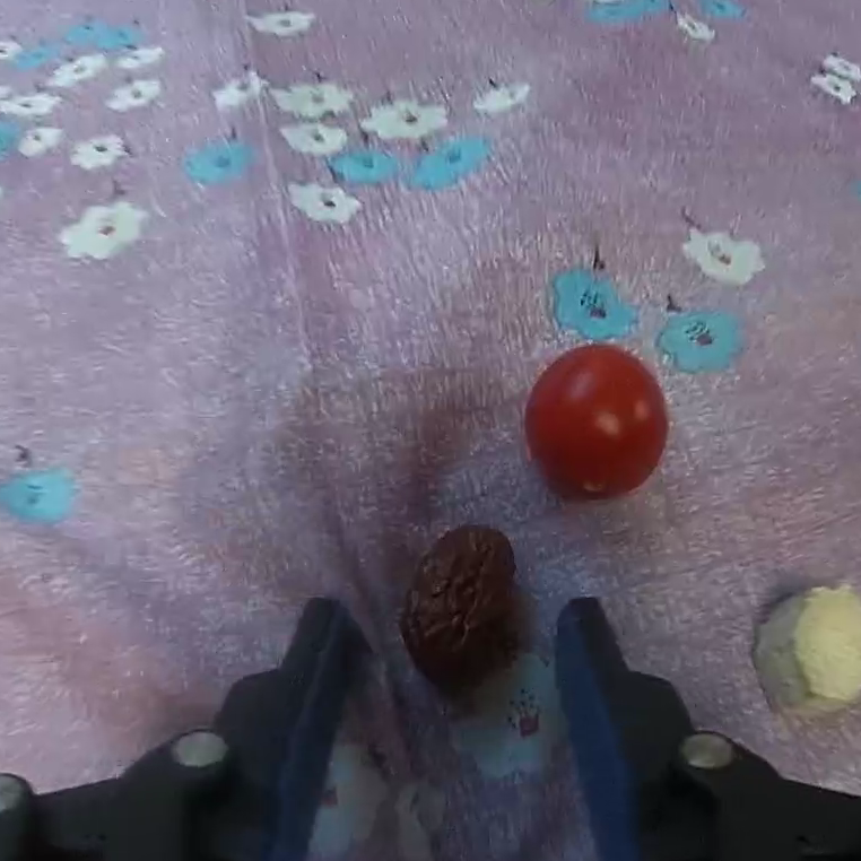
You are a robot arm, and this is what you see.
farther from lens, the red tomato at (594,420) or the floral cloth - the floral cloth
